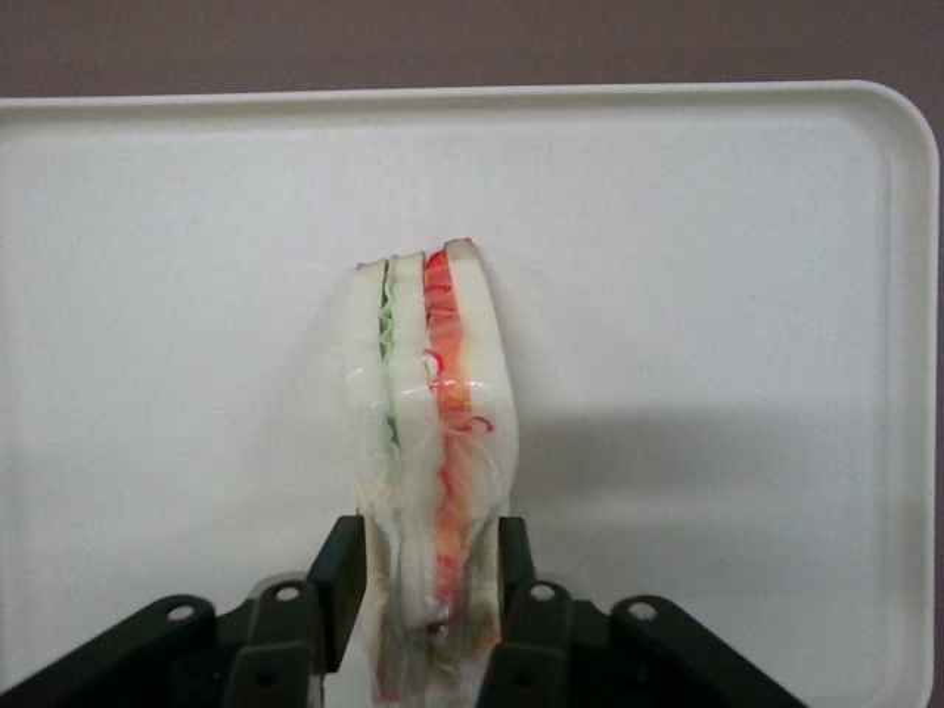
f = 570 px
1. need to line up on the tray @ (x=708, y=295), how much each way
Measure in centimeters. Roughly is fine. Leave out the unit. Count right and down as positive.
(11, -7)
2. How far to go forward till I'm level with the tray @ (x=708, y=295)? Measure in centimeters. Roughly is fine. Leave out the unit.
8
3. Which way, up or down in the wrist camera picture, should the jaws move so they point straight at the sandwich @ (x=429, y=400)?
up
